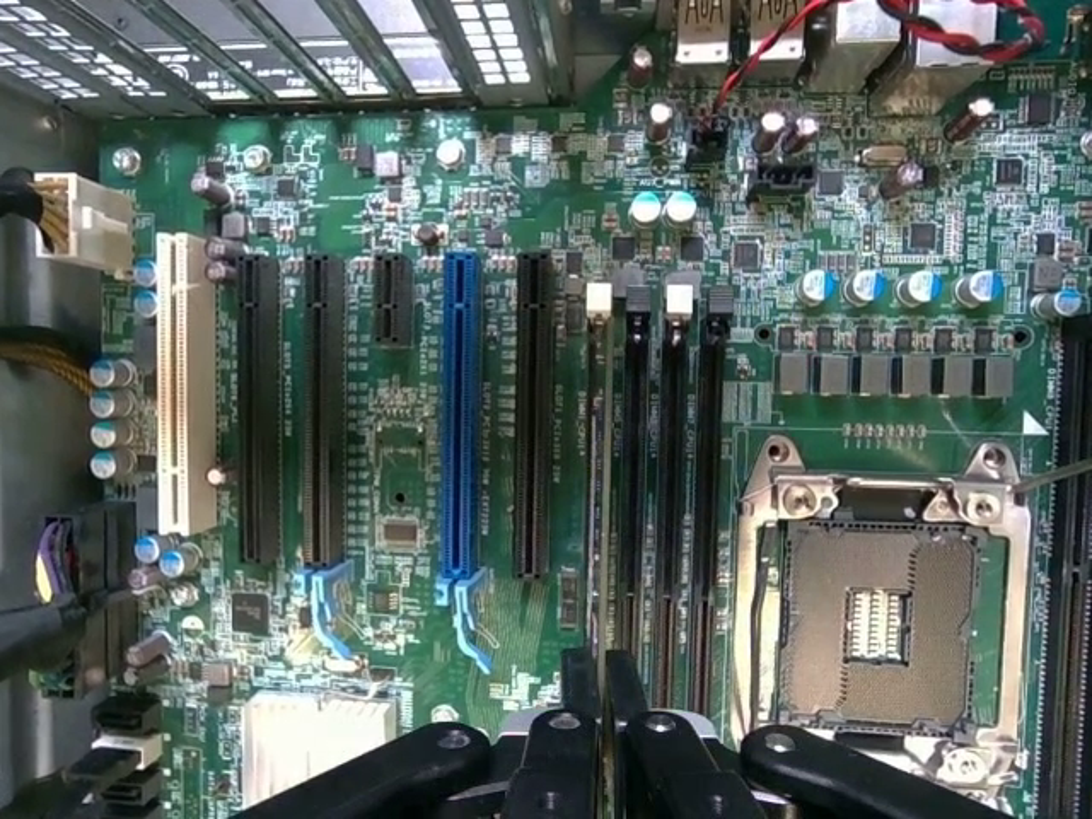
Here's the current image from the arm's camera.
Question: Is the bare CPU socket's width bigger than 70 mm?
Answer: No.

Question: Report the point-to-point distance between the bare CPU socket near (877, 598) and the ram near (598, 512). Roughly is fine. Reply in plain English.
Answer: That's roughly 81 mm.

